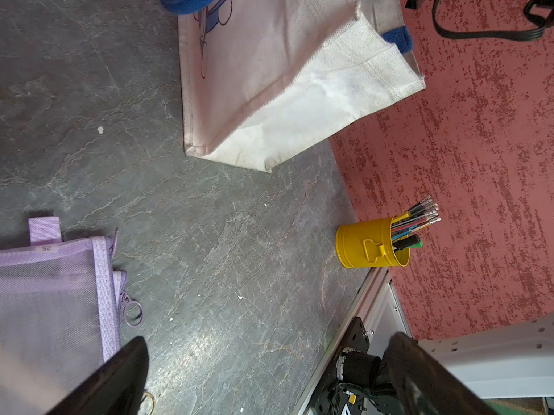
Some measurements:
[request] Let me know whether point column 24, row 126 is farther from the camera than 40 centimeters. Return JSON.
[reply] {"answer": false}
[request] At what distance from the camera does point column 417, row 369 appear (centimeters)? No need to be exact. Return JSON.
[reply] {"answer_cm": 8}
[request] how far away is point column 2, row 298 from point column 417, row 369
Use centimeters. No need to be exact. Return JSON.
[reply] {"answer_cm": 28}
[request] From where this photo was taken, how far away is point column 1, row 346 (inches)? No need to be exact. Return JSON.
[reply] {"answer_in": 7}
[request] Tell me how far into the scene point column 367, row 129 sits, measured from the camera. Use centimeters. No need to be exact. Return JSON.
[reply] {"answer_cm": 59}
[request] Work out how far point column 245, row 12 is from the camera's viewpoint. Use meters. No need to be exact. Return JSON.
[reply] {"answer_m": 0.23}
